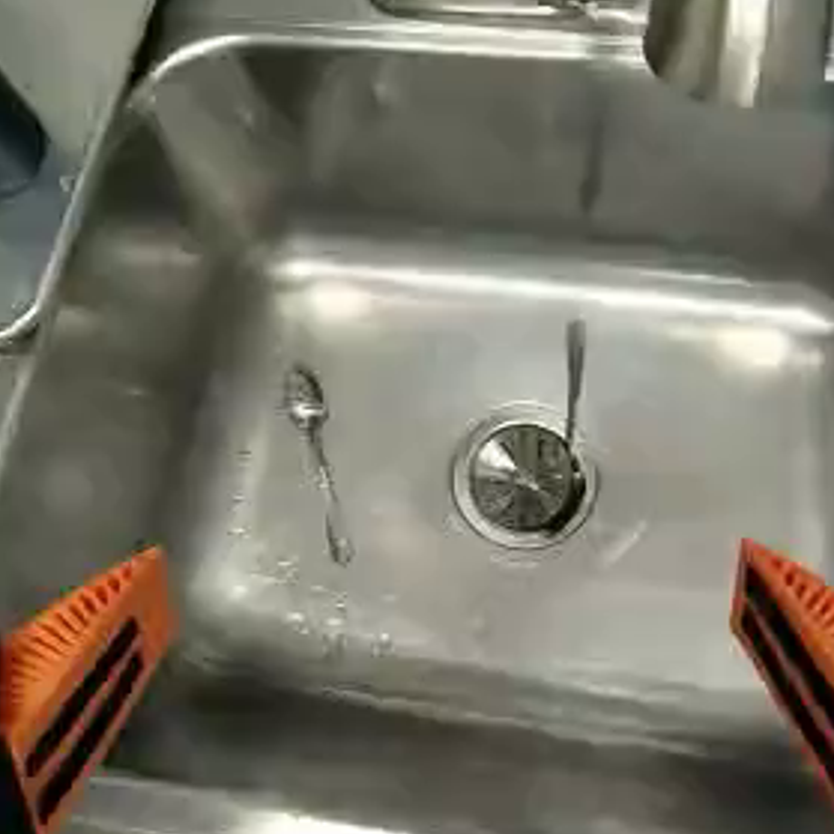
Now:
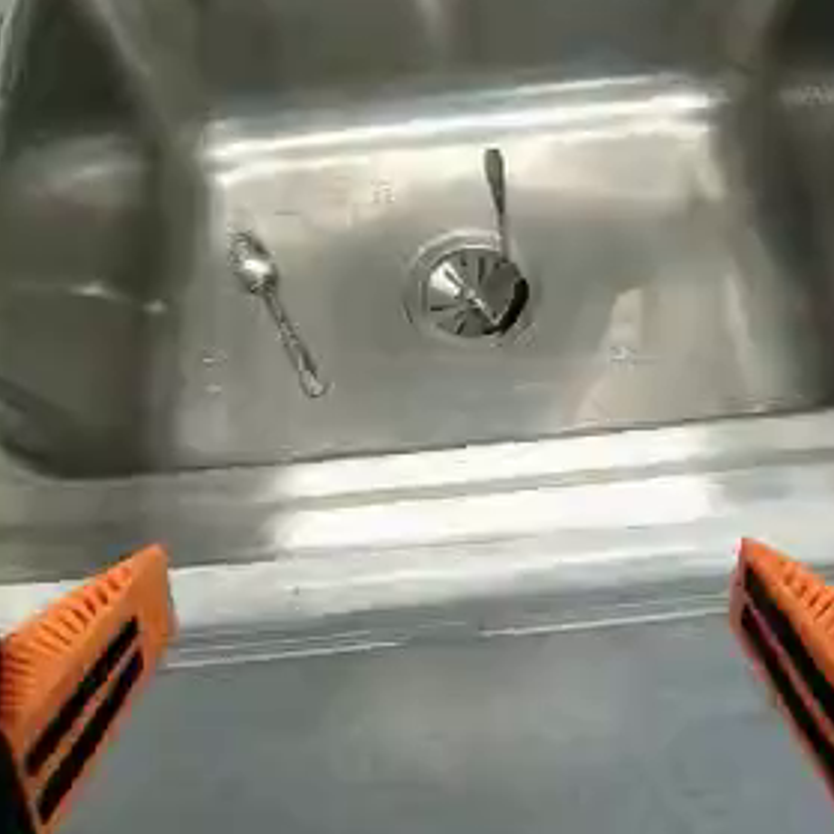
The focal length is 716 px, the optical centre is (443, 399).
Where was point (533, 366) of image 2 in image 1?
[575, 580]
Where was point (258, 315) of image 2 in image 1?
[297, 459]
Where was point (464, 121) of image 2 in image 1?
[561, 288]
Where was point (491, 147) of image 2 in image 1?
[579, 320]
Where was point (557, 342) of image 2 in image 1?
[606, 557]
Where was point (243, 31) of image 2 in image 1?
[337, 170]
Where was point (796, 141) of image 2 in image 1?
out of view
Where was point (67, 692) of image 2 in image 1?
on the gripper
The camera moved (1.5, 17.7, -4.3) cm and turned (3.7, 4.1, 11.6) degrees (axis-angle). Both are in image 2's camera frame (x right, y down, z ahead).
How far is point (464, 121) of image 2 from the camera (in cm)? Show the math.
Match in image 1: (561, 288)
Lens distortion: small
With the camera's turn undone = (561, 288) rotated by (-3.7, -4.1, -11.6) degrees = (489, 319)
Parallax in y = 319 - 121 = 198 px
Pixels from centre = 319 - 399 = -80 px
Depth = (focal length * move down - pixels from centre * move ahead) / parallax = (716 * 17.7 - (-80) * (-4.3)) / 198 = (12673.2 - 344) / 198 = 12329.2 / 198 = 62.3 cm
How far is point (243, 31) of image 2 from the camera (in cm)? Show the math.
Match in image 1: (337, 170)
Lens distortion: small
With the camera's turn undone = (337, 170) rotated by (-3.7, -4.1, -11.6) degrees = (247, 248)
Parallax in y = 248 - 31 = 217 px
Pixels from centre = 248 - 399 = -151 px
Depth = (focal length * move down - pixels from centre * move ahead) / parallax = (716 * 17.7 - (-151) * (-4.3)) / 217 = (12673.2 - 649.3) / 217 = 12023.9 / 217 = 55.4 cm
